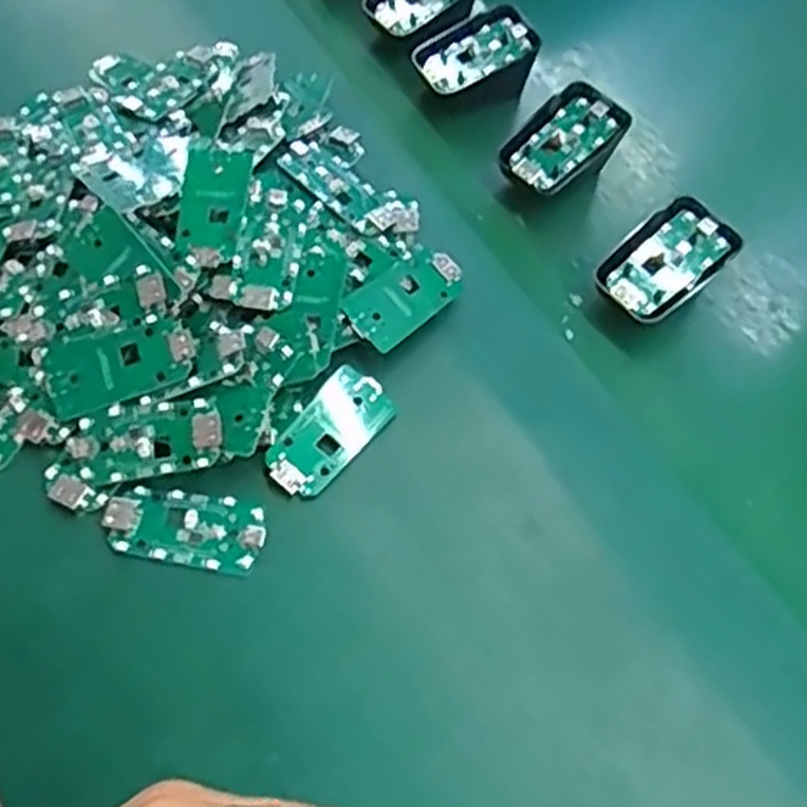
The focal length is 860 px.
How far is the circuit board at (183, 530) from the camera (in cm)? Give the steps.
Edge pixels: (102, 513), (266, 540)
Real span ≈ 6.8 cm
Span in the image = √((266 - 102)² + (540 - 513)²) = 166 px
Distance from the camera = focal length · real span / span in the image = 860 · 6.8 / 166 = 35.2 cm
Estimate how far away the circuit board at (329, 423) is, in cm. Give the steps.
Edge pixels: (376, 380), (277, 485)
Real span ≈ 6.3 cm
Span in the image = √((376 - 277)² + (485 - 380)²) = 144 px
Distance from the camera = focal length · real span / span in the image = 860 · 6.3 / 144 = 37.6 cm
